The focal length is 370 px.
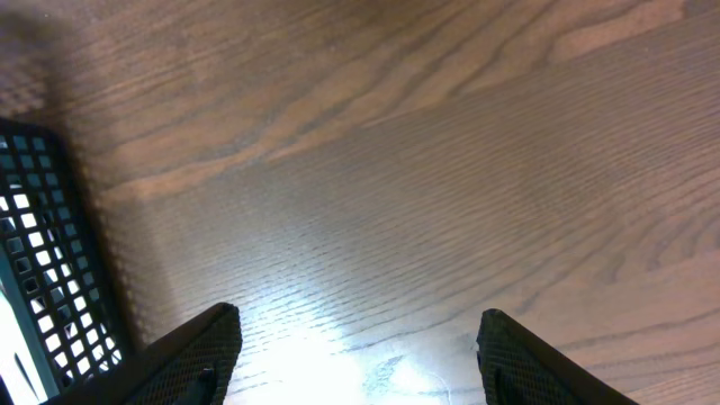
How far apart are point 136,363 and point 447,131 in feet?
0.81

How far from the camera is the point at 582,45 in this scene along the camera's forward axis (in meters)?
0.27

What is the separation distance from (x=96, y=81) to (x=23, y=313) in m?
0.16

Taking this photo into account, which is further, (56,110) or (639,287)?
(639,287)

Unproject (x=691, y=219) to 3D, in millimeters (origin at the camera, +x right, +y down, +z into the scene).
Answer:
(264, 15, 285)

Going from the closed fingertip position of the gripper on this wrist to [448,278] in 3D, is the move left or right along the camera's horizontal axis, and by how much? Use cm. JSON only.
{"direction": "right", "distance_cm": 7.2}

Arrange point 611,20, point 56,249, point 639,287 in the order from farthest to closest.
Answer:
point 639,287 → point 611,20 → point 56,249

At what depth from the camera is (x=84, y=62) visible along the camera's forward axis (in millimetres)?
263

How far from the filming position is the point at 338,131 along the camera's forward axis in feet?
0.89

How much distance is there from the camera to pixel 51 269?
0.23m

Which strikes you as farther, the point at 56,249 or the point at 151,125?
the point at 151,125

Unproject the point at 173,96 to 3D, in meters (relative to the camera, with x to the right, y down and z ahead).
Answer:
(-0.135, -0.077, 0.267)

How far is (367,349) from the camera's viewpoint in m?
0.29

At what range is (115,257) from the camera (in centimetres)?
28.1

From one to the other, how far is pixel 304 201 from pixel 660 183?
0.908 feet

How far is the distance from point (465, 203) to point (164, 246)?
0.23 m

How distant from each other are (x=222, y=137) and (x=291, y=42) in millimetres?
87

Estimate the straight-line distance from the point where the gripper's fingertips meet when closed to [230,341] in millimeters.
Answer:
34

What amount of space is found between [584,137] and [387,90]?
15.4 centimetres

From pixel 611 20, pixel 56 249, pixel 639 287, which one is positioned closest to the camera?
pixel 56 249

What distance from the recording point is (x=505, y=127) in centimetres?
27.4

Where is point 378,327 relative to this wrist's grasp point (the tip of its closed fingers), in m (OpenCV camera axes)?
(0.018, 0.067, 0.197)

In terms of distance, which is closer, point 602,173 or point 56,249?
point 56,249

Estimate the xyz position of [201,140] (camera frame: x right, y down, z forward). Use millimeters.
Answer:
(-115, -45, 271)

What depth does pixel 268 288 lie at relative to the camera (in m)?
0.29

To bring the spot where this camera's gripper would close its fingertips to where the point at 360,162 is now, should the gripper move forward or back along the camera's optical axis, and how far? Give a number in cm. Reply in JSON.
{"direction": "forward", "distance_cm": 18.1}

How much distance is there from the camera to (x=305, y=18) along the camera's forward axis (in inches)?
10.30
